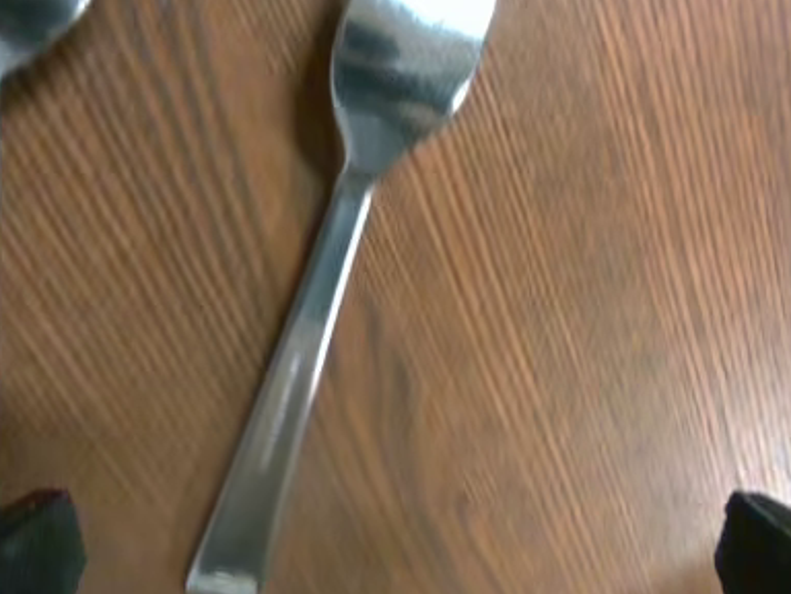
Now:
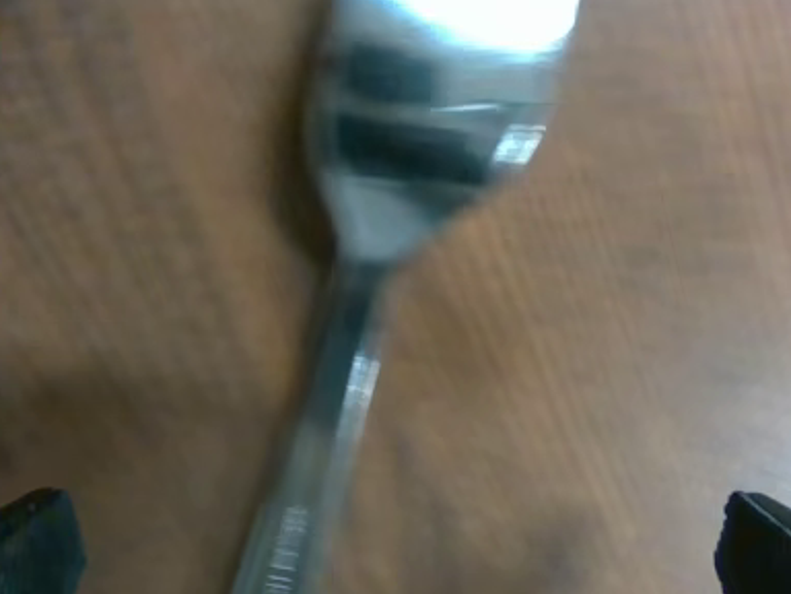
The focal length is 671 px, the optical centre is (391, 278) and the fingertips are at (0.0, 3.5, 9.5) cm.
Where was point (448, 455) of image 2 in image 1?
[409, 327]
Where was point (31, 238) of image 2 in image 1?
[121, 143]
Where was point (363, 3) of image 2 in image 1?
out of view
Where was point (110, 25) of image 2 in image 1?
out of view
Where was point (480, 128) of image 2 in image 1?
[439, 82]
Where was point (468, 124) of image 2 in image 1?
[431, 79]
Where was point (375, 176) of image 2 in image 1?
[367, 109]
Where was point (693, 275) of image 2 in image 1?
[591, 196]
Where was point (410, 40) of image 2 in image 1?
[395, 18]
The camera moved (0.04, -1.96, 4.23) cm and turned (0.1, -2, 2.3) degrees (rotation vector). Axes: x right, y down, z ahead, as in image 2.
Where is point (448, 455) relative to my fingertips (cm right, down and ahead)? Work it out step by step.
Same point in image 1: (409, 327)
Lens distortion: small
Corrected for the turn = (409, 327) rotated by (-0.1, 2, -2.3) degrees = (434, 327)
Parallax in y = 327 - 455 = -128 px
Pixels from centre = 327 - 278 = 49 px
Depth = (focal length * move down - pixels from centre * move ahead) / parallax = (671 * (-1.96) - 49 * 4.23) / (-128) = (-1315.16 - 207.27) / (-128) = -1522.43 / (-128) = 11.9 cm
Right of the camera = (x - centre x) * depth / focal length = (448 - 391) * 11.9 / 671 = 1.0 cm
Down from the camera = (y - centre y) * depth / focal length = (455 - 278) * 11.9 / 671 = 3.1 cm
From the fingertips = (right, down, depth) - fingertips = (1.0, 3.1, 11.9) - (0.0, 3.5, 9.5) = (1.0, -0.4, 2.4) cm
If I closed now, would that point be between the fingertips? no
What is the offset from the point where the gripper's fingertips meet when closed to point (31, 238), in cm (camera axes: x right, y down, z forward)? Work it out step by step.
Same point in image 1: (121, 143)
Lens distortion: small
Corrected for the turn = (121, 143) rotated by (-0.1, 2, -2.3) degrees = (143, 156)
Parallax in x = 143 - 31 = 112 px
Pixels from centre = 143 - 391 = -248 px
Depth = (focal length * move right - pixels from centre * move ahead) / parallax = (671 * 0.04 - (-248) * 4.23) / 112 = (26.84 - (-1049.04)) / 112 = 1075.88 / 112 = 9.6 cm
Right of the camera = (x - centre x) * depth / focal length = (31 - 391) * 9.6 / 671 = -5.2 cm
Down from the camera = (y - centre y) * depth / focal length = (238 - 278) * 9.6 / 671 = -0.6 cm
From the fingertips = (right, down, depth) - fingertips = (-5.2, -0.6, 9.6) - (0.0, 3.5, 9.5) = (-5.2, -4.1, 0.1) cm
If I closed now, would that point be between the fingertips? no
